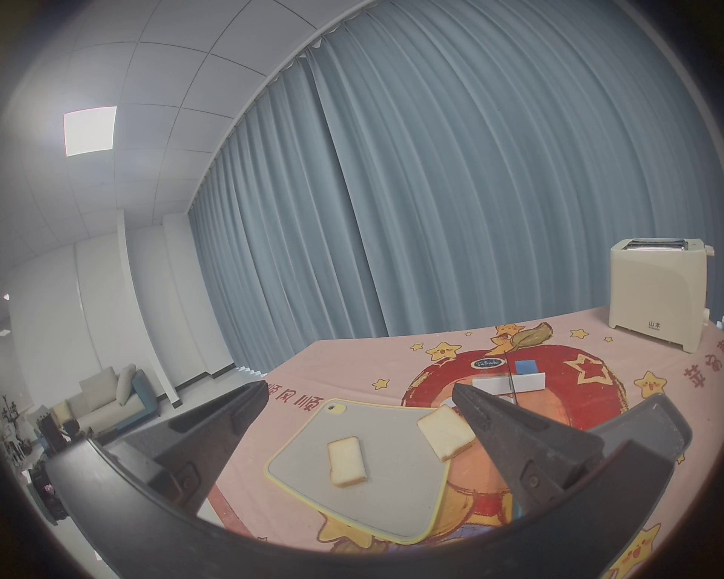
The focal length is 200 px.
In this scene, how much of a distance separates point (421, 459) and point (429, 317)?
0.904 m

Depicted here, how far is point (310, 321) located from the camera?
152.6cm

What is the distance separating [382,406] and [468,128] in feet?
3.779

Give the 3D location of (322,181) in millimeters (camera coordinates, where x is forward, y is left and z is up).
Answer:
(1138, 247, 684)

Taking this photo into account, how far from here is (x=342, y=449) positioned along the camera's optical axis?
0.770 feet

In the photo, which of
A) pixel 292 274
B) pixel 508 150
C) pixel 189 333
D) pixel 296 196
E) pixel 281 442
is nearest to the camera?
pixel 281 442

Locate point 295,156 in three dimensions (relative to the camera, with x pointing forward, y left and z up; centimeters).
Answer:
(120.2, 47.4, 95.6)

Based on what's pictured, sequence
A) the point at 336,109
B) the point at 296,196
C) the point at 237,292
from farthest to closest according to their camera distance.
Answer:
the point at 237,292 > the point at 296,196 > the point at 336,109

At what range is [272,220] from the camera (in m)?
1.489

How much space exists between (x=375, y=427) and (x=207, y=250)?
3136 mm

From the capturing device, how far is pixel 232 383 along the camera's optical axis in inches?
91.87

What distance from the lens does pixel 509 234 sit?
2.458 ft

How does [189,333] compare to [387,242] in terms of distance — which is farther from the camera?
[189,333]

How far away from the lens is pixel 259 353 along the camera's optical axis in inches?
85.33

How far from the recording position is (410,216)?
3.238 ft

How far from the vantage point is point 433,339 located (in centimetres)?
50.8

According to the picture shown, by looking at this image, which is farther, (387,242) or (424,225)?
(387,242)

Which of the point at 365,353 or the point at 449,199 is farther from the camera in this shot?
the point at 449,199

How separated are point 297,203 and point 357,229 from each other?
0.527m

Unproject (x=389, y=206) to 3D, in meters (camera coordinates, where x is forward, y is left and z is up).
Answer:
(0.982, -0.149, 0.439)

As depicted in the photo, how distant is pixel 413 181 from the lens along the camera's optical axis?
3.033 ft

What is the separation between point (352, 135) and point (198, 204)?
267.7 centimetres

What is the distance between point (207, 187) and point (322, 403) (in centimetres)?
295.9
